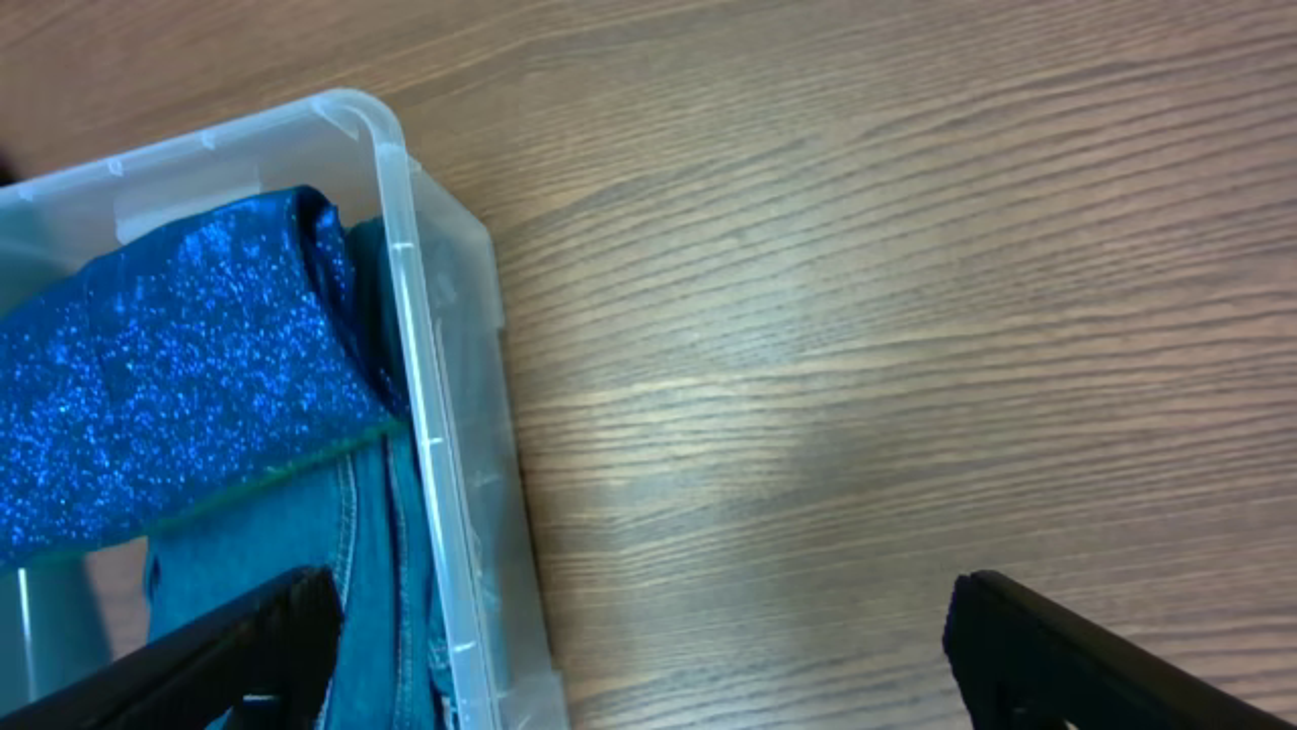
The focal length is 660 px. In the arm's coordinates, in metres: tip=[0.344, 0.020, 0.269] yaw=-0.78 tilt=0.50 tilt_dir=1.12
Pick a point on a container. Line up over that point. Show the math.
Container: pixel (327, 142)
Spot straight below the gripper: (731, 445)
Offset right in the picture ~ -0.181 m
Offset up in the picture ~ 0.145 m
Picture right, in the arm's axes = (cos(yaw), sin(yaw)) = (cos(-0.78), sin(-0.78)) = (0.711, -0.703)
Picture up, in the arm's axes = (-sin(yaw), cos(yaw)) = (0.703, 0.711)
Move = offset right * picture right + offset up * picture up = -0.181 * (0.711, -0.703) + 0.145 * (0.703, 0.711) = (-0.027, 0.230) m
New position = tip + move = (0.344, 0.020) + (-0.027, 0.230) = (0.317, 0.250) m
Length of the move = sqrt((-0.027)**2 + 0.230**2) = 0.232 m
Lined up already (within 0.02 m)? 0.232 >= 0.02, so no
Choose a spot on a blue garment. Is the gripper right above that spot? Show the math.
Blue garment: pixel (195, 382)
Spot straight below the gripper: (731, 445)
Offset right in the picture ~ -0.233 m
Offset up in the picture ~ 0.034 m
Picture right, in the arm's axes = (cos(yaw), sin(yaw)) = (cos(-0.78), sin(-0.78)) = (0.711, -0.703)
Picture up, in the arm's axes = (-sin(yaw), cos(yaw)) = (0.703, 0.711)
Move = offset right * picture right + offset up * picture up = -0.233 * (0.711, -0.703) + 0.034 * (0.703, 0.711) = (-0.142, 0.188) m
New position = tip + move = (0.344, 0.020) + (-0.142, 0.188) = (0.202, 0.208) m
Length of the move = sqrt((-0.142)**2 + 0.188**2) = 0.236 m
Lined up (within 0.02 m)? 0.236 >= 0.02, so no
